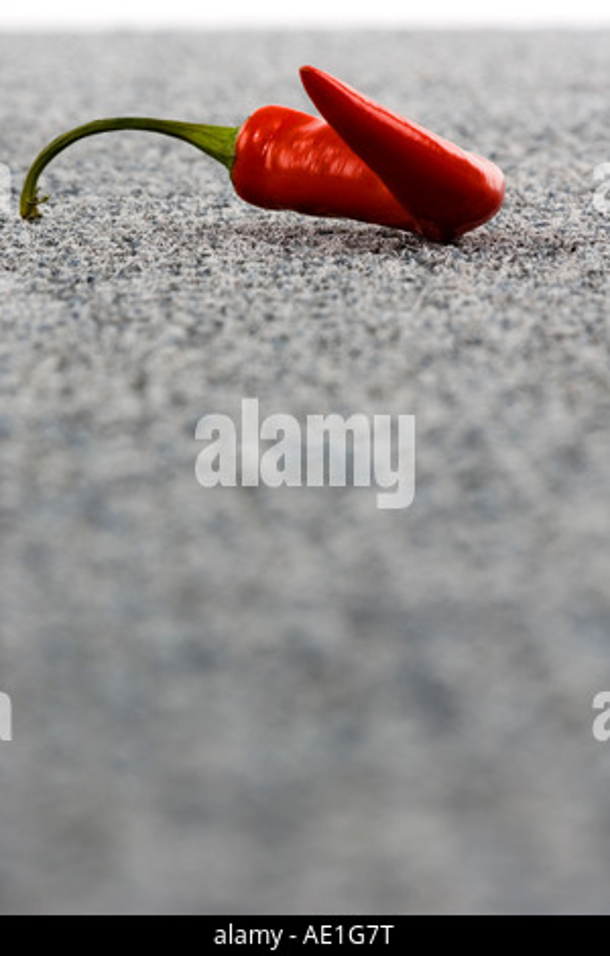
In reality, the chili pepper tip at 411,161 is 11 mm wide.
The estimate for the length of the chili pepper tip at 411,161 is 35 mm.
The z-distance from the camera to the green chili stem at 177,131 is 312 mm.
